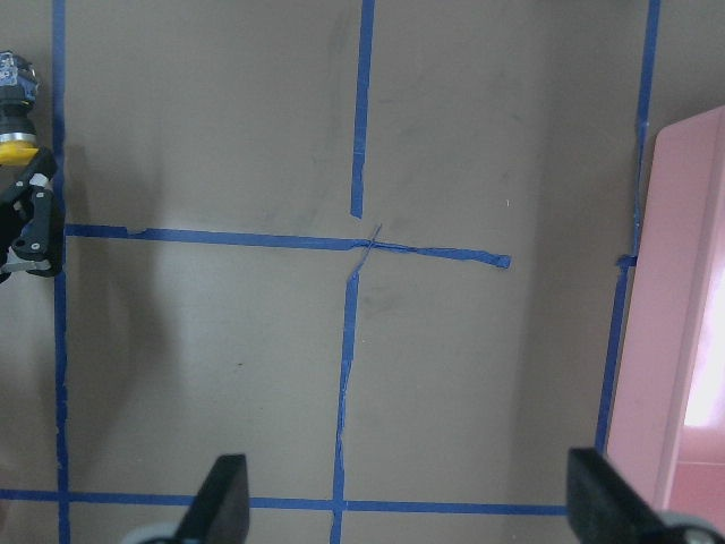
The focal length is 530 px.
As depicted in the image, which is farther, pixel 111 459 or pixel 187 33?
pixel 111 459

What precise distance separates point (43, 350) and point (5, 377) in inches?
1.65

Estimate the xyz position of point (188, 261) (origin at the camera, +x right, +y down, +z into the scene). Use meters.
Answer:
(-0.146, -0.010, 0.438)

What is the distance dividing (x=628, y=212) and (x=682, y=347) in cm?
12.8

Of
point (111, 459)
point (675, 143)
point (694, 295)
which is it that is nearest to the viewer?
point (694, 295)

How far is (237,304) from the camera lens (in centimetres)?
44.5

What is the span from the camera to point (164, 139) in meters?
0.42

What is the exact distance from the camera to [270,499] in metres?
0.47

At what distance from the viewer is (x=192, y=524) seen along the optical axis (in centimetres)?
11.1

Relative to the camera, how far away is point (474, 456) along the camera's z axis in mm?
475

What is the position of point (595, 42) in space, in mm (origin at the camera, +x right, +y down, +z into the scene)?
(189, -189, 428)

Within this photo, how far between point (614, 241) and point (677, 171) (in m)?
0.07

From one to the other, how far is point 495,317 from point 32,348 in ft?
1.30

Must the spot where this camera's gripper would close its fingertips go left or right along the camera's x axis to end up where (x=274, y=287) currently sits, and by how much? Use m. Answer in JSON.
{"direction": "left", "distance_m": 0.087}

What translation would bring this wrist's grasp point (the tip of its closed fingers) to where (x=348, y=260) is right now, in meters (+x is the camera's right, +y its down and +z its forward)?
(-0.025, -0.069, 0.284)

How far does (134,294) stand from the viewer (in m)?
0.44

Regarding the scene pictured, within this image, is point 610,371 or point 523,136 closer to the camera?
point 523,136

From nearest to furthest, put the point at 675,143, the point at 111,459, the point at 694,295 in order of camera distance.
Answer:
the point at 694,295, the point at 675,143, the point at 111,459

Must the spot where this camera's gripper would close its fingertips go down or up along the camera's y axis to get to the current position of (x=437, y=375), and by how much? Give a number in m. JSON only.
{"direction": "down", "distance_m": 0.032}

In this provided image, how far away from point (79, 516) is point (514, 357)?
16.19 inches

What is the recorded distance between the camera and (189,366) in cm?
45.1

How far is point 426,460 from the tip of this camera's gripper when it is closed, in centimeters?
33.5

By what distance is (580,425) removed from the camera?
476 mm

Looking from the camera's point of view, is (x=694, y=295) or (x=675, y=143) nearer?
(x=694, y=295)

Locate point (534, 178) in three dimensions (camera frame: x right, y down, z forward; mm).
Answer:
(143, -80, 442)

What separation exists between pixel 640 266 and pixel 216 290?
1.182ft

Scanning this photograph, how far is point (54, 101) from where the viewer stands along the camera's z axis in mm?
415
